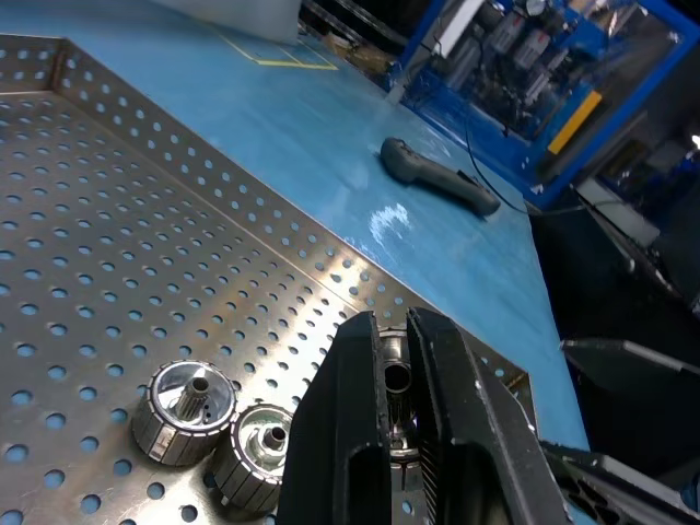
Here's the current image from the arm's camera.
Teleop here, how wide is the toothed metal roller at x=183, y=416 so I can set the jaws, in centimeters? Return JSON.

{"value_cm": 3.3}

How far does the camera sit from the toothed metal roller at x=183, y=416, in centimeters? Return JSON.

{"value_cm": 16.1}

